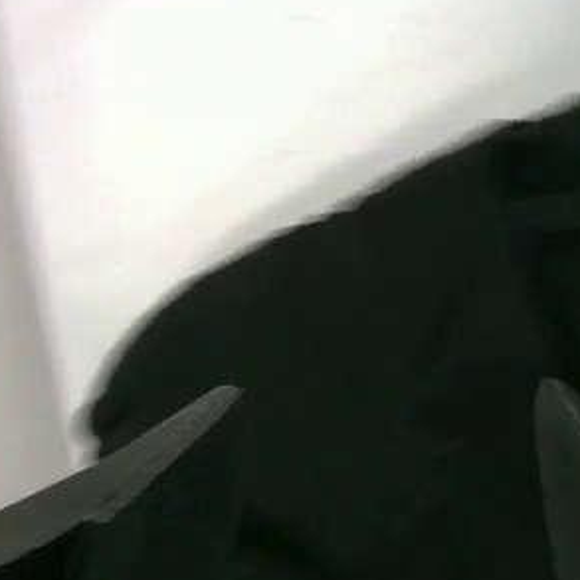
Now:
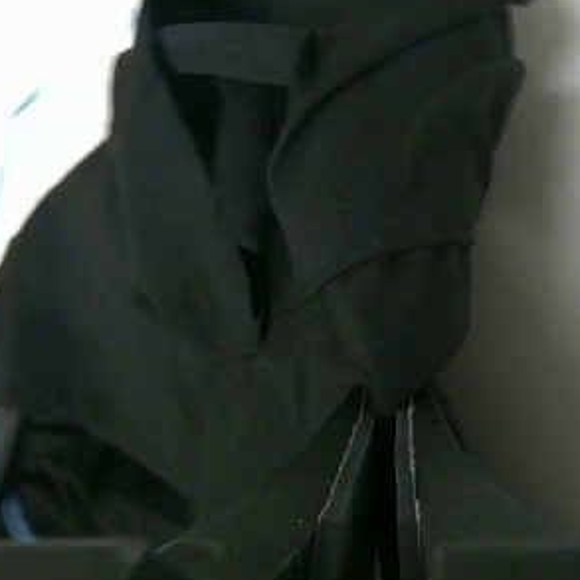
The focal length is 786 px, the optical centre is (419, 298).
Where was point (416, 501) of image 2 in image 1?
on the gripper
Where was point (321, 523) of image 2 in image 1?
on the gripper
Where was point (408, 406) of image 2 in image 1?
on the gripper
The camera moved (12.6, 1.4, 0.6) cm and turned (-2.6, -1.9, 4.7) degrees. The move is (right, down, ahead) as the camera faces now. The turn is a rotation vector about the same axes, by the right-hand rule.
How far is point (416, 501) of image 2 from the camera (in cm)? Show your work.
Same point in image 1: it moves with the camera, so can't triangulate
Depth ~ 8.9 cm
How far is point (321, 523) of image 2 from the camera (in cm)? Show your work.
Same point in image 1: it moves with the camera, so can't triangulate
Depth ~ 8.3 cm
